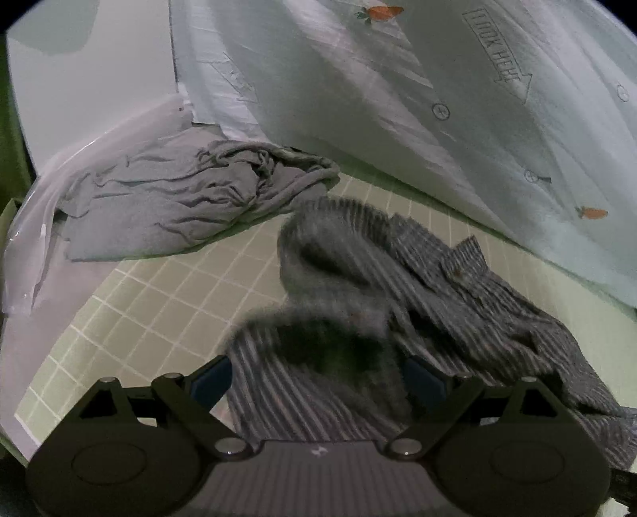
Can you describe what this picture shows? A black two-fingered gripper is held over a crumpled dark striped or checked cloth on a pale surface with a grid pattern, with a plain grey cloth and a white printed sheet behind it.
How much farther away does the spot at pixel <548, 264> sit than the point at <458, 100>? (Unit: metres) 0.114 m
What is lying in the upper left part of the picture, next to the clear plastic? It is a crumpled piece of plain grey fabric.
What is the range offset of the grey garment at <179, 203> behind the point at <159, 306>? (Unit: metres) 0.067 m
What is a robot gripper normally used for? It is normally used for grasping and moving objects.
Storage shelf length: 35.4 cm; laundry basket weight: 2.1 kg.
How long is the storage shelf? The storage shelf is 35.4 cm long.
